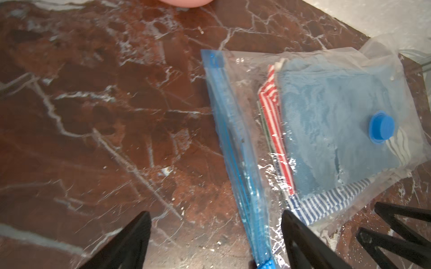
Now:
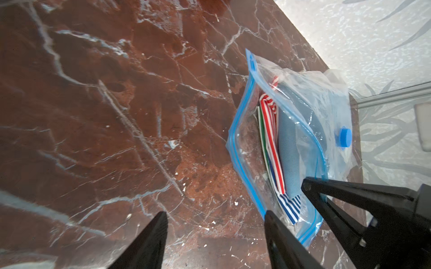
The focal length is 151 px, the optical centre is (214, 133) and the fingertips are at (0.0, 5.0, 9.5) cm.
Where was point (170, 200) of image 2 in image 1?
[170, 225]
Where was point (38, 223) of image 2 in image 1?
[60, 256]
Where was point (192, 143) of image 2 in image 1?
[186, 166]
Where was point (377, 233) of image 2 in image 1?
out of view
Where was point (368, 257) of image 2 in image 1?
out of view
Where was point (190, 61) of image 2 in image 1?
[175, 86]
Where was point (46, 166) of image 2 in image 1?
[61, 210]
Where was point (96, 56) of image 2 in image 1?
[89, 108]
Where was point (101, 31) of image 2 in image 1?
[90, 85]
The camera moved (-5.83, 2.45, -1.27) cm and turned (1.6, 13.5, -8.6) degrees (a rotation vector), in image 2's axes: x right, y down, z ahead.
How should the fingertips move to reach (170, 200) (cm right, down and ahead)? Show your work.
Same point in image 1: (170, 225)
Lens distortion: small
With the camera's turn undone = (170, 225) rotated by (-1.6, -13.5, 8.6) degrees = (110, 231)
Shift in x = 110 - 170 = -60 px
Pixels from centre = 110 - 214 = -104 px
Depth = (focal length * move right - pixels from centre * move ahead) / shift = (151 * (-5.83) - (-104) * (-1.27)) / (-60) = (-880.33 - 132.08) / (-60) = -1012.41 / (-60) = 16.9 cm
Right of the camera ~ -4.9 cm
Down from the camera ~ 7.0 cm
From the fingertips = (right, down, depth) - fingertips = (-4.9, 7.0, 16.9) - (0.0, 5.0, 9.5) = (-4.9, 2.0, 7.4) cm
Between the fingers? no
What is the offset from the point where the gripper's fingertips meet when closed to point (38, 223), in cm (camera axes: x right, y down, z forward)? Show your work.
Same point in image 1: (60, 256)
Lens distortion: small
With the camera's turn undone = (60, 256) rotated by (-1.6, -13.5, 8.6) degrees = (-73, 275)
Shift in x = -73 - 38 = -111 px
Pixels from centre = -73 - 214 = -287 px
Depth = (focal length * move right - pixels from centre * move ahead) / shift = (151 * (-5.83) - (-287) * (-1.27)) / (-111) = (-880.33 - 364.49) / (-111) = -1244.82 / (-111) = 11.2 cm
Right of the camera ~ -13.2 cm
Down from the camera ~ 6.3 cm
From the fingertips = (right, down, depth) - fingertips = (-13.2, 6.3, 11.2) - (0.0, 5.0, 9.5) = (-13.2, 1.3, 1.7) cm
Between the fingers? no
